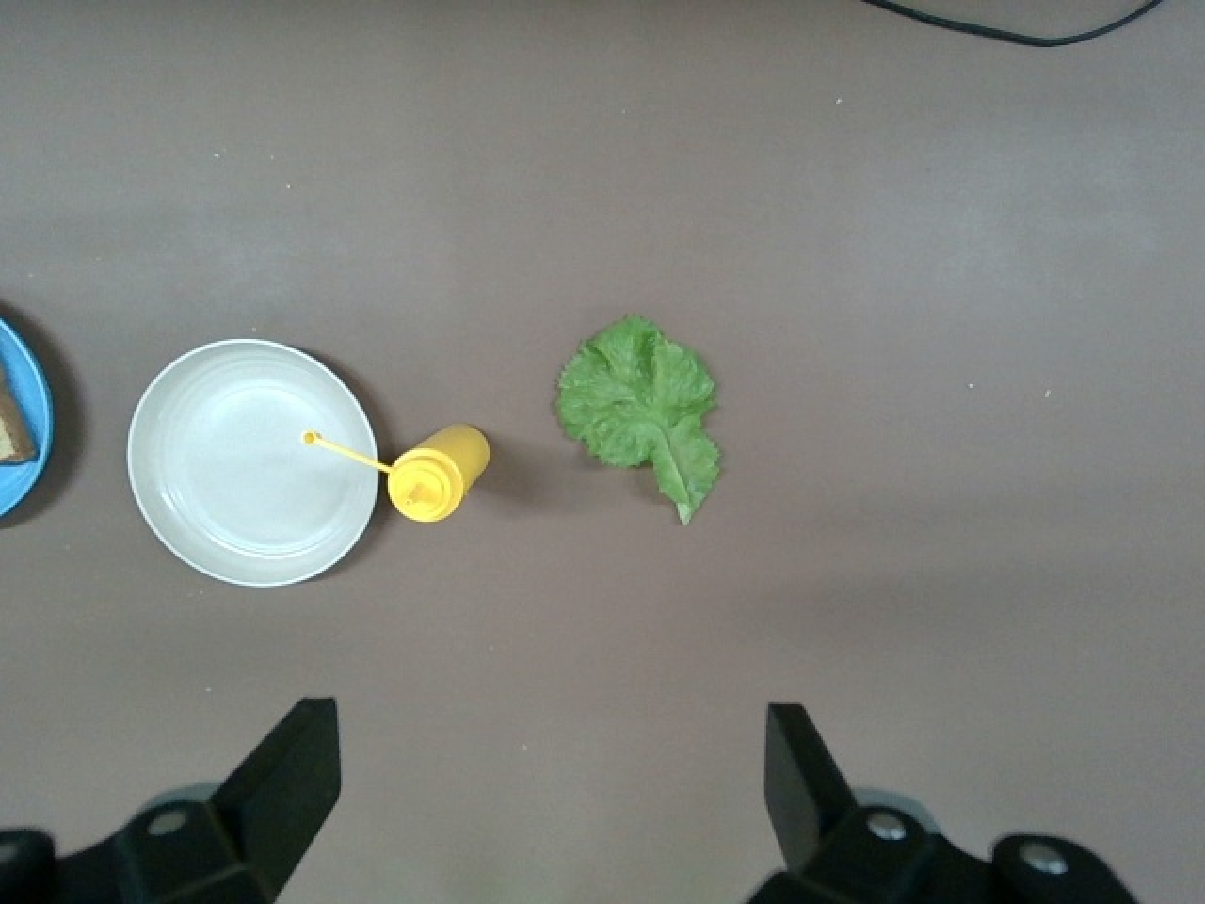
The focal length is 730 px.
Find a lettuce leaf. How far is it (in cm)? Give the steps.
Location: (633, 390)
Edge pixels: (577, 353), (718, 460)
Size in pixels = √((718 - 577)² + (460 - 353)²) = 177 px
True size ≈ 14.2 cm
Distance = focal length × true size / size in pixels = 730 × 14.2 / 177 = 58.6 cm
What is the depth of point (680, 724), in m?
0.63
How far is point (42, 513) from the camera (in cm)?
59.9
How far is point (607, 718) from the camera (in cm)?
62.9
